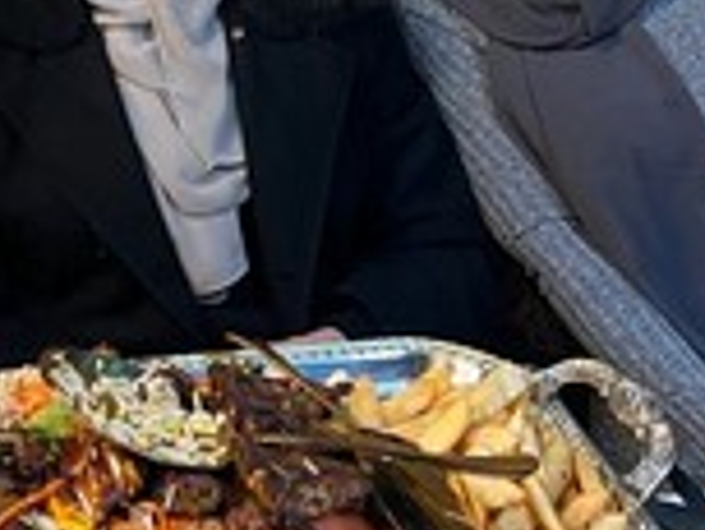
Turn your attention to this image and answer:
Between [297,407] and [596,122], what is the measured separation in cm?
129

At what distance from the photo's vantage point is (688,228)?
287cm

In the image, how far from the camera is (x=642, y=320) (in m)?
2.76

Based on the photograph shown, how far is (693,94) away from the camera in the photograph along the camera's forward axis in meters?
2.86

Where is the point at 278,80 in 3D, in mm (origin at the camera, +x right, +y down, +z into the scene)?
(-93, -236, 2681)

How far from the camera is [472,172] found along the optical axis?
2.85m

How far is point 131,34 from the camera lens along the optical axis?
105 inches

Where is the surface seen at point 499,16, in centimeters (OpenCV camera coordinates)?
(19, -34, 286)

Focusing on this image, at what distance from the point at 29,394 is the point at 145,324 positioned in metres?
0.99

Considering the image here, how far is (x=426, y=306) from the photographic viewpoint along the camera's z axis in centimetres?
271

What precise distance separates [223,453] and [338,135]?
1177 mm

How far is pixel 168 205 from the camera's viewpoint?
8.75ft

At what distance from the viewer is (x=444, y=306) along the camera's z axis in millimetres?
2735

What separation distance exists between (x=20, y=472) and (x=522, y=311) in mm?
1422

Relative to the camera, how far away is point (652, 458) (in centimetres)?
169

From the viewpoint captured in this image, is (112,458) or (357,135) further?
(357,135)

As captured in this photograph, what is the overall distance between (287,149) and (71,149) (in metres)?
0.28

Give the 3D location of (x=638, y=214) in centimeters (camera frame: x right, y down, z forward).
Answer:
(36, -7, 283)

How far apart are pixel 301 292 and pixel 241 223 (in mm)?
117
